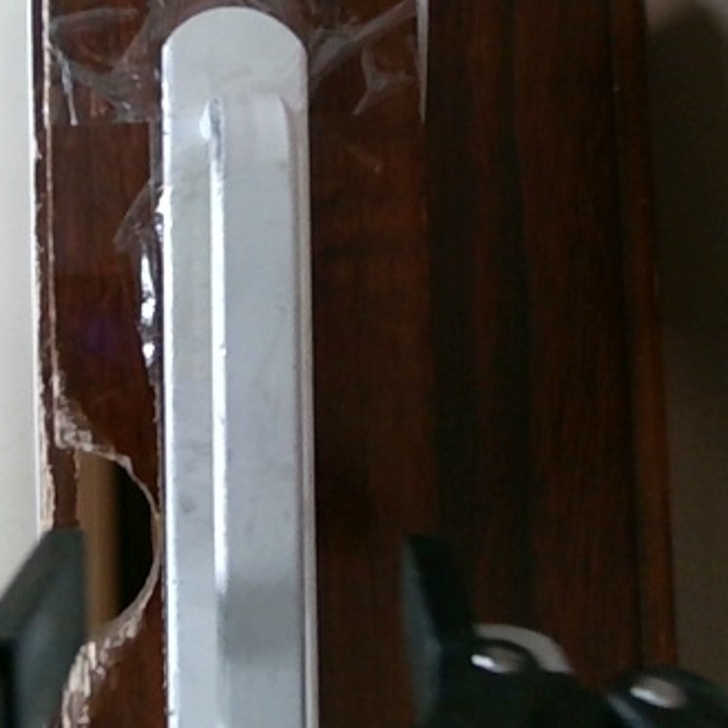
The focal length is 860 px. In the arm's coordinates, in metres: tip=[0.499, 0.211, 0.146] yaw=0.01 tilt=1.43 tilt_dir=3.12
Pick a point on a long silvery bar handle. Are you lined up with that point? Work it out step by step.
Long silvery bar handle: pixel (233, 372)
Spot straight below the gripper: (230, 526)
Offset right in the image ≈ 0.015 m
Offset up in the image ≈ 0.035 m
Image right, in the arm's axes = (cos(yaw), sin(yaw)) = (cos(0.01), sin(0.01)) = (1.000, 0.010)
Image up, in the arm's axes = (-sin(yaw), cos(yaw)) = (-0.010, 1.000)
Move = offset right × image right + offset up × image up = 0.015 × (1.000, 0.010) + 0.035 × (-0.010, 1.000) = (0.015, 0.035) m
New position = tip + move = (0.499, 0.211) + (0.015, 0.035) = (0.514, 0.246) m
Distance to move = √(0.015² + 0.035²) = 0.038 m
Lined up (within 0.02 m)? 0.038 ≥ 0.02, so no
